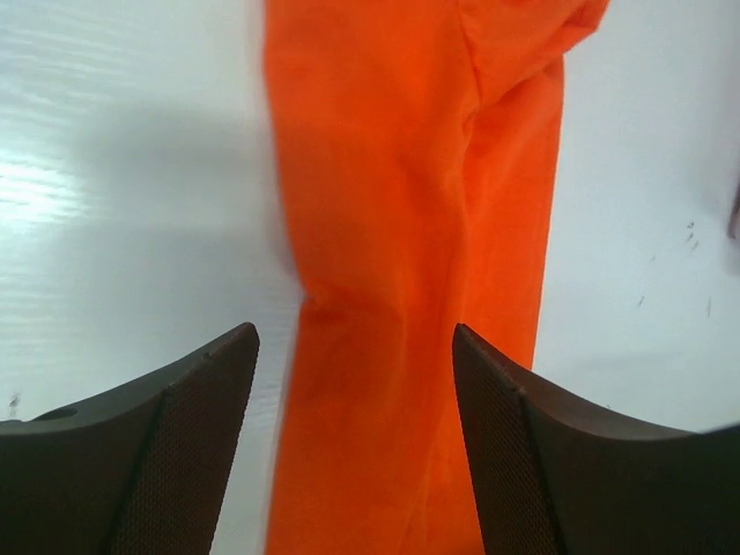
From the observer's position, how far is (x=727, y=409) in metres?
0.506

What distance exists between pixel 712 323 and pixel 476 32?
1.348 ft

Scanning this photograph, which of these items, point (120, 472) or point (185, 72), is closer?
point (120, 472)

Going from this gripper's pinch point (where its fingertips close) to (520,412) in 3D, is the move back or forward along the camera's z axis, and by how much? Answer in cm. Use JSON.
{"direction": "back", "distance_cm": 6.8}

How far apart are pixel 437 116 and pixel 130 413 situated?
0.192 metres

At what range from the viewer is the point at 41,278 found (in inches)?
7.02

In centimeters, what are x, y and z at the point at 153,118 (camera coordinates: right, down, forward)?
(-9.0, -6.8, 18.8)

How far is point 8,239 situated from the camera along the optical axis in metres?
0.172

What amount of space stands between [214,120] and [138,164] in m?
0.037

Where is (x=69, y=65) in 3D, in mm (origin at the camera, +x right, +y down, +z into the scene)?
(-114, -83, 171)

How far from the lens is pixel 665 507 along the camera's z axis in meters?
0.047

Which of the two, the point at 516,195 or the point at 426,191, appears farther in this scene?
the point at 516,195

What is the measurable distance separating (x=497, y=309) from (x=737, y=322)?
361 mm

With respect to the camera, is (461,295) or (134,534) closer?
(134,534)

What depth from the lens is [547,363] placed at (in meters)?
0.337

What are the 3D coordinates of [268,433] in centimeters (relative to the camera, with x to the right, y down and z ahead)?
(-5.3, 7.9, 23.7)

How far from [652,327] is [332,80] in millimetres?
355

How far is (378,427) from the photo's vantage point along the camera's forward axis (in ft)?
0.795

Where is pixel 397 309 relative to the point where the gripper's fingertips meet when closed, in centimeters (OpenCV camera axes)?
(2.0, -0.3, 8.3)

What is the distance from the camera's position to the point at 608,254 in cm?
35.2

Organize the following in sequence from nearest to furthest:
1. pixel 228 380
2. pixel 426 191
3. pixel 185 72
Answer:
pixel 228 380 → pixel 185 72 → pixel 426 191

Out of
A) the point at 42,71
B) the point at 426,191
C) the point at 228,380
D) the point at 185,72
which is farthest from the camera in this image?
the point at 426,191

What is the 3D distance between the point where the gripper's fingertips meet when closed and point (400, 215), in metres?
0.099

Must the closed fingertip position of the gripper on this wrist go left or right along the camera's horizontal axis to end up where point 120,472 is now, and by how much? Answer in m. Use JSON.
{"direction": "left", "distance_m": 0.033}

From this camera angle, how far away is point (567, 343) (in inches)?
13.58

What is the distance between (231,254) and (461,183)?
12.1cm

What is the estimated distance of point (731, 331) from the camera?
0.477 m
